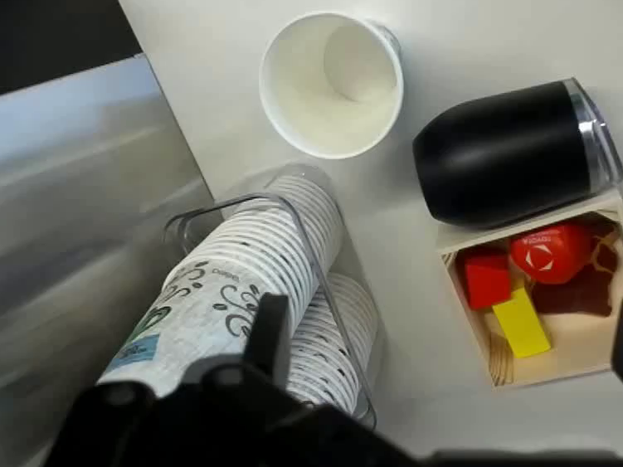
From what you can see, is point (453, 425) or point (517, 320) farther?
point (453, 425)

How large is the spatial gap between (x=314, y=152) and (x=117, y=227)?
16.0 centimetres

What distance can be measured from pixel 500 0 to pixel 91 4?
30.1 centimetres

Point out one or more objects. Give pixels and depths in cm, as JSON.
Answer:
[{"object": "box", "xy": [577, 350], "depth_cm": 49.2}, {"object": "tumbler", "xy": [505, 153], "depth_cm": 38.9}]

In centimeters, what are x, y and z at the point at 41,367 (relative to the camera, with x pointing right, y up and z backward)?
(-16.2, -8.1, -37.2)

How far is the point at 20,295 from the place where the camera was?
0.367 meters

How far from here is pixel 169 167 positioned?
50.6 centimetres

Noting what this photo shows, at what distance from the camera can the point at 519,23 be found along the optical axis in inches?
16.88

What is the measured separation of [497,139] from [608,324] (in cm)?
20.9

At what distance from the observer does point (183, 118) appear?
527mm

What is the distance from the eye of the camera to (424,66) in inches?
18.02

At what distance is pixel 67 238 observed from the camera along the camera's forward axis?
403 mm

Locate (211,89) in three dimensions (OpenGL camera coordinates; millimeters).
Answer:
(-82, 119, -510)

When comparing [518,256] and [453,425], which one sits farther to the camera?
[453,425]

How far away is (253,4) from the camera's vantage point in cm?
47.3

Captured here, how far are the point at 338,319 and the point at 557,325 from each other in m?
0.199

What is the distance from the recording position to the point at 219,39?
19.32 inches

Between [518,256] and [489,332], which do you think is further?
[489,332]
